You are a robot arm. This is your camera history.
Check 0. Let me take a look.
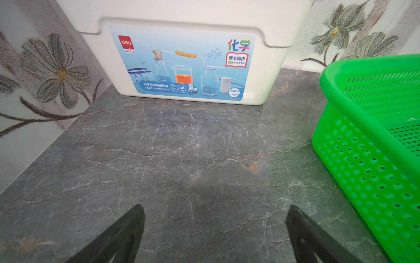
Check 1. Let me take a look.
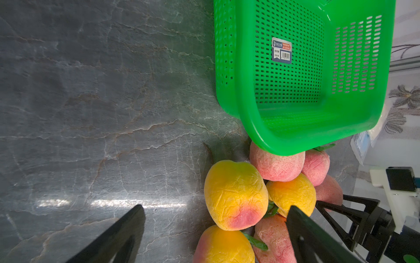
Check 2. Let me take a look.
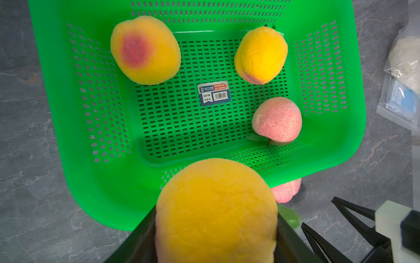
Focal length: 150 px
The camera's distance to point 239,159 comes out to 22.7 centimeters.
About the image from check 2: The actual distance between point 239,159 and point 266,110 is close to 8.2 centimeters.
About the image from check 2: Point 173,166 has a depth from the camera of 22.9 centimeters.
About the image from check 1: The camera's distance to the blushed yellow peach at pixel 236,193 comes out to 15.5 centimeters.
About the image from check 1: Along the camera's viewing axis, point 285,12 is 25.4 centimeters out.
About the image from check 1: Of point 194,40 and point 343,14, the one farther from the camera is point 343,14.
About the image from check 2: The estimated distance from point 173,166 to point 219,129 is 9.6 centimeters.
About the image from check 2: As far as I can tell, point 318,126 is 26.0 centimeters from the camera.
